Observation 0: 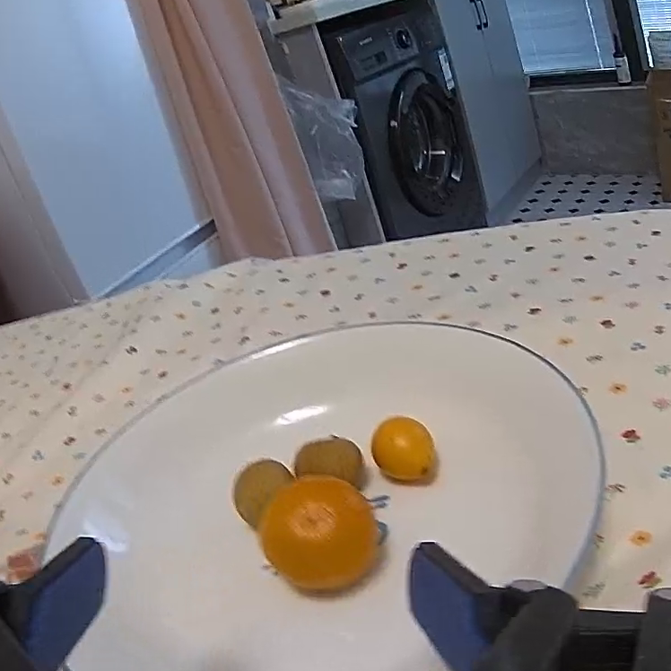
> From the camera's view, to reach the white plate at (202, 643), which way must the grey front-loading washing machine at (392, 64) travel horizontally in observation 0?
Left
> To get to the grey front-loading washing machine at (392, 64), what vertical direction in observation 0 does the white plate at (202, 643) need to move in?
Up
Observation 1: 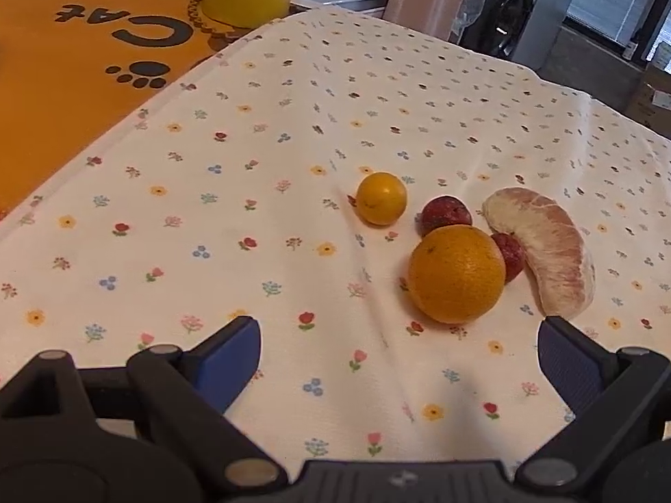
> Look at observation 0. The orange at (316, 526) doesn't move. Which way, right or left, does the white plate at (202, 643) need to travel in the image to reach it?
Right
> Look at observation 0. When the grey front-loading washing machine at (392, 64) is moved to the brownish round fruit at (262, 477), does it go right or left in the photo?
Left
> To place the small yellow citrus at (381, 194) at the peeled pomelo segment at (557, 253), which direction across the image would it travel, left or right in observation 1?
Right
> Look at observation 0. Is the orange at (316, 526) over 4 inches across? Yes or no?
No
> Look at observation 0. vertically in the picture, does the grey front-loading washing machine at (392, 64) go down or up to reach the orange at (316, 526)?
Down
